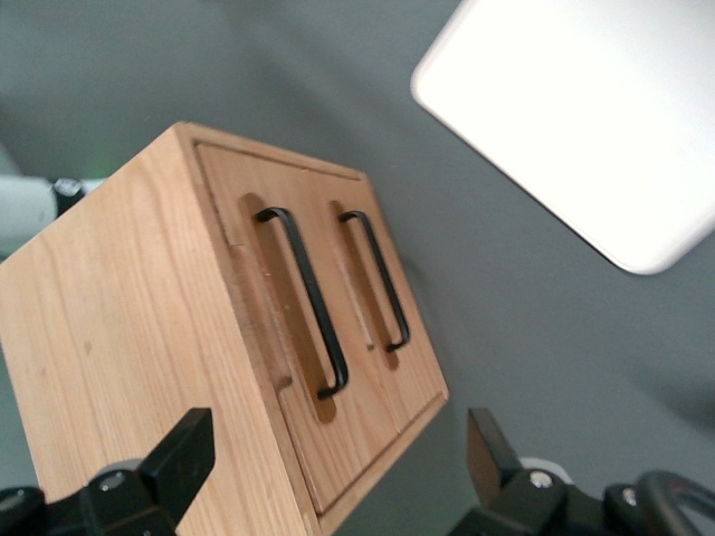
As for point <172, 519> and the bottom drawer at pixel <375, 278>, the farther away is the bottom drawer at pixel <375, 278>.
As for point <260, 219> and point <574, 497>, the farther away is point <260, 219>.
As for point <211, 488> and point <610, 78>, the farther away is point <610, 78>.
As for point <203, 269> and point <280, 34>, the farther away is point <280, 34>.
